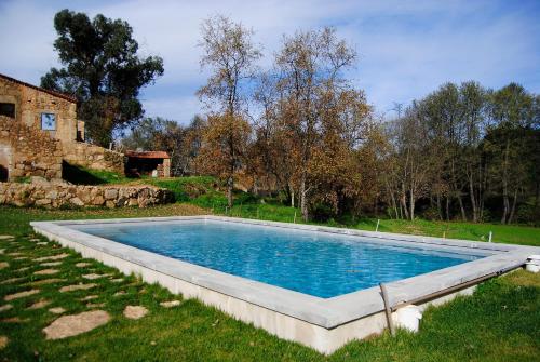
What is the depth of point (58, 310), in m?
4.922
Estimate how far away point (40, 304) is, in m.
5.156
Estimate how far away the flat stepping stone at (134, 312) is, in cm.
504.7
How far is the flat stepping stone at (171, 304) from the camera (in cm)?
541.8
